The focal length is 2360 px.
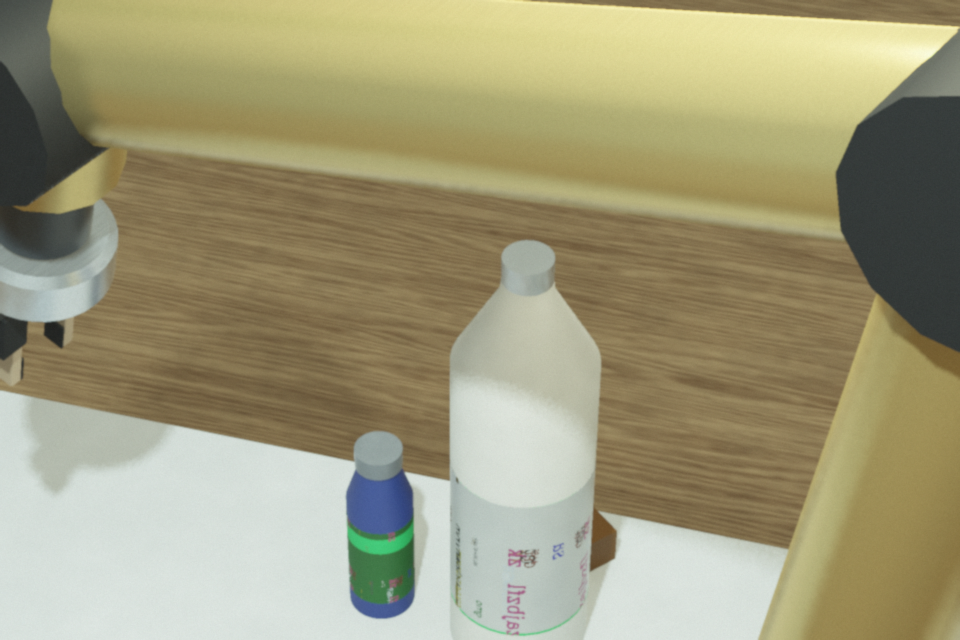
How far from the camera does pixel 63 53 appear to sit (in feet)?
3.56

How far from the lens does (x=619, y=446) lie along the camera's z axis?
283.1 cm

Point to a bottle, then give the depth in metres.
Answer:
(522, 459), 1.363 metres

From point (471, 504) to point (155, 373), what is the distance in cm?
156.5

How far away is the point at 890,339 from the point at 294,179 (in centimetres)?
238.9

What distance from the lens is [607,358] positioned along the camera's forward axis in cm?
294.6

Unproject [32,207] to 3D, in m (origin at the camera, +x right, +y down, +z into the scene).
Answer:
(-0.223, -0.056, 1.174)

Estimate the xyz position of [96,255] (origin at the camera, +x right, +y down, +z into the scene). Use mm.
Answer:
(-201, -34, 1238)

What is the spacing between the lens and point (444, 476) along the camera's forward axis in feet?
9.15

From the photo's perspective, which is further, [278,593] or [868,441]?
[278,593]

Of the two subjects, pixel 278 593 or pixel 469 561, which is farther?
pixel 278 593

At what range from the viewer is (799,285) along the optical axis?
3.05 m

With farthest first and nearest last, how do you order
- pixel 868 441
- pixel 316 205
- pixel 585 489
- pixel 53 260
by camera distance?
pixel 316 205 > pixel 585 489 > pixel 53 260 > pixel 868 441

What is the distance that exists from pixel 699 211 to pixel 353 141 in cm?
16.8

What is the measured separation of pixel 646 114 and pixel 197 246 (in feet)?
7.45

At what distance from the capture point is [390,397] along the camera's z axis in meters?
2.89

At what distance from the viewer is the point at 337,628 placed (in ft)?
4.99

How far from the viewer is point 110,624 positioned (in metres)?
1.52
